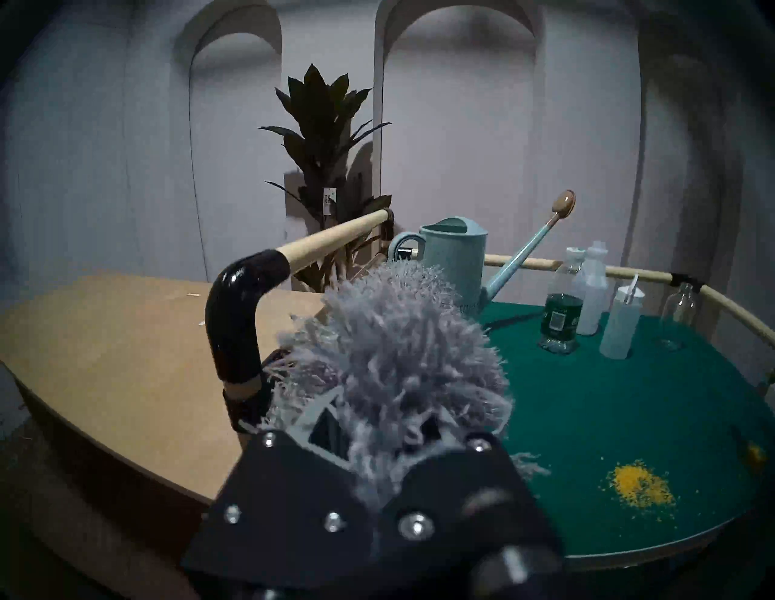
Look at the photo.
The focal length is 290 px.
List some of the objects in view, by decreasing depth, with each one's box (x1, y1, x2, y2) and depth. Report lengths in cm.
1. green potted plant: [260, 64, 391, 292]; 113.8 cm
2. white spray bottle: [577, 241, 609, 336]; 52.8 cm
3. clear glass bottle: [538, 248, 585, 354]; 46.9 cm
4. light blue watering can: [388, 190, 575, 316]; 43.7 cm
5. wooden rail: [276, 209, 390, 274]; 27.6 cm

